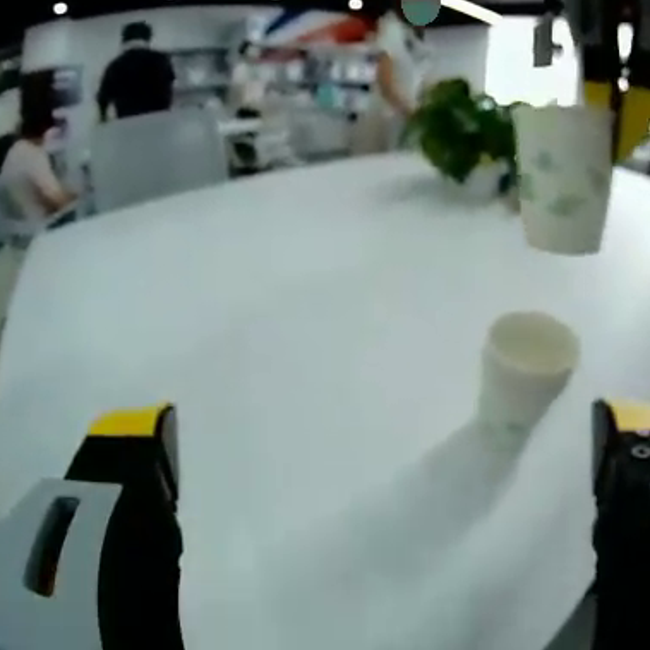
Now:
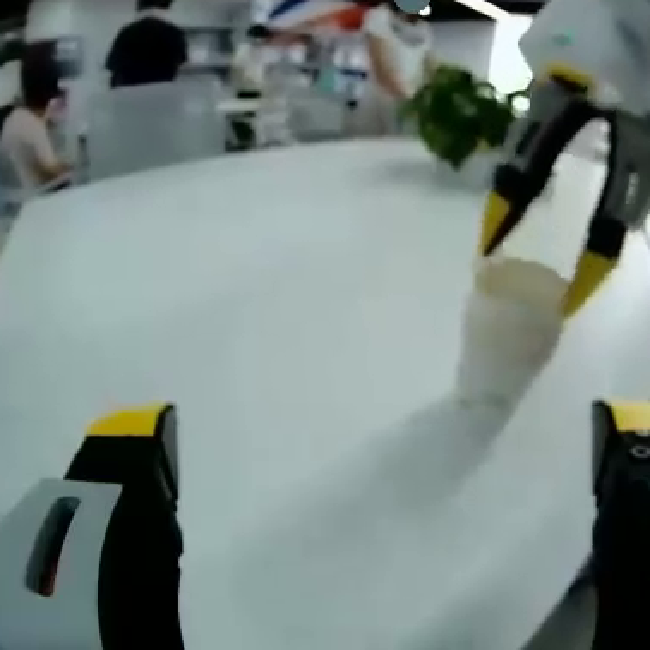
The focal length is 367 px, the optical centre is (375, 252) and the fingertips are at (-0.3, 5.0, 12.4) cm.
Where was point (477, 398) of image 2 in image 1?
[496, 426]
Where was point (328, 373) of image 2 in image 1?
[349, 404]
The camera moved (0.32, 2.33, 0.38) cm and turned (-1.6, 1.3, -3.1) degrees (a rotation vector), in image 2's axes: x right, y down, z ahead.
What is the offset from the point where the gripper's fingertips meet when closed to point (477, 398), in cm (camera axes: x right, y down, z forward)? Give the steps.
In image 1: (496, 426)
Lens distortion: too large to triangulate
Depth by eye ≈ 26.8 cm
Right of the camera ≈ 8.1 cm
Down from the camera ≈ 11.7 cm
From the fingertips = (right, down, depth) − fingertips = (8.1, 11.7, 26.8) − (-0.3, 5.0, 12.4) = (8.4, 6.7, 14.4) cm
Between the fingers? no
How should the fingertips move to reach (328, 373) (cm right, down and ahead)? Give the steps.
In image 1: (349, 404)
Lens distortion: too large to triangulate
Depth by eye ≈ 32.3 cm
Right of the camera ≈ -4.4 cm
Down from the camera ≈ 11.1 cm
From the fingertips = (right, down, depth) − fingertips = (-4.4, 11.1, 32.3) − (-0.3, 5.0, 12.4) = (-4.1, 6.1, 19.9) cm
Between the fingers? no
